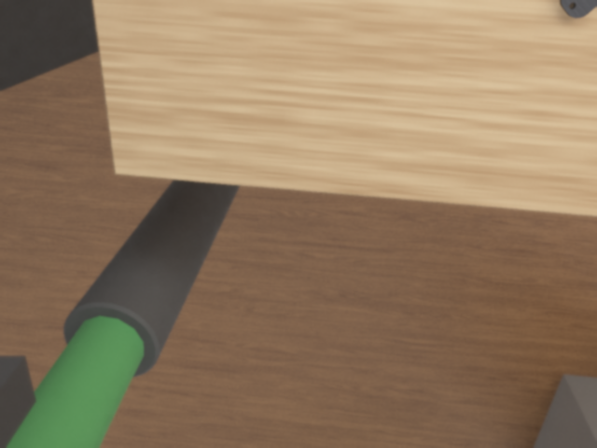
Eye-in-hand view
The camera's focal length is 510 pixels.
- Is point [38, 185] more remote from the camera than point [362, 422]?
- No.
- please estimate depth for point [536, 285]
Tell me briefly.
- 1.43 meters from the camera.
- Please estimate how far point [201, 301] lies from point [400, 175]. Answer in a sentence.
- It's about 1.28 meters.
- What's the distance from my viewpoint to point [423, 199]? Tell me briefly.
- Looks like 0.39 meters.
